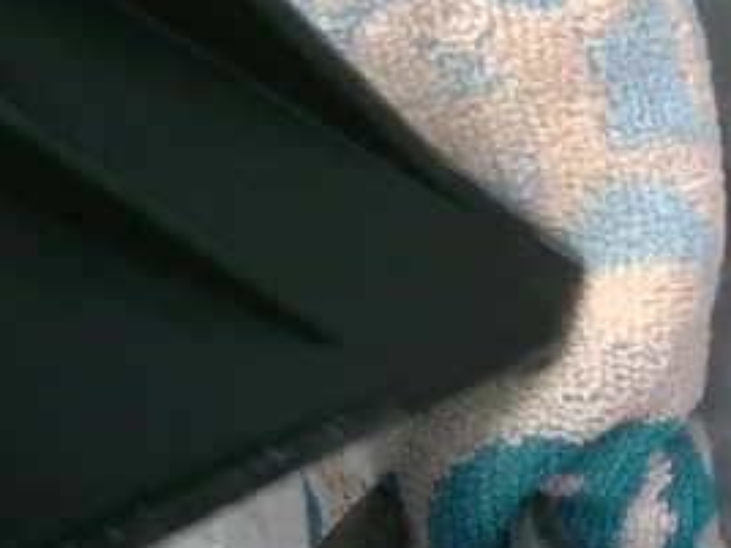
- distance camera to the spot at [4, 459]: 9.4 centimeters
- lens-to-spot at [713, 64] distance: 15.2 centimeters
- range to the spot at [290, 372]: 10.9 centimeters
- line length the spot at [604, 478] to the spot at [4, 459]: 7.0 centimeters
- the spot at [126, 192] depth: 9.4 centimeters
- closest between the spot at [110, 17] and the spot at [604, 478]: the spot at [110, 17]
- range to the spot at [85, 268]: 10.0 centimeters
